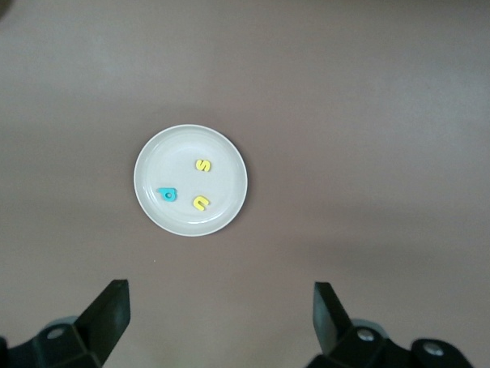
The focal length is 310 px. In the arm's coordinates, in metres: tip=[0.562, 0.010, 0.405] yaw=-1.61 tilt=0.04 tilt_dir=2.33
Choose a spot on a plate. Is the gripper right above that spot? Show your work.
Plate: pixel (189, 177)
Where the gripper would land: (242, 177)
Error right in the picture ≈ -0.095 m
Error up in the picture ≈ -0.001 m
Picture right, in the arm's axes = (cos(yaw), sin(yaw)) = (cos(-1.61), sin(-1.61)) = (-0.039, -0.999)
Picture up, in the arm's axes = (-sin(yaw), cos(yaw)) = (0.999, -0.039)
Move = error right * picture right + error up * picture up = -0.095 * (-0.039, -0.999) + (-0.001) * (0.999, -0.039) = (0.003, 0.095) m
Goal = tip + move = (0.562, 0.010) + (0.003, 0.095) = (0.565, 0.105) m
Length of the move = sqrt(0.003^2 + 0.095^2) = 0.095 m
Lined up (within 0.02 m)? 0.095 >= 0.02, so no
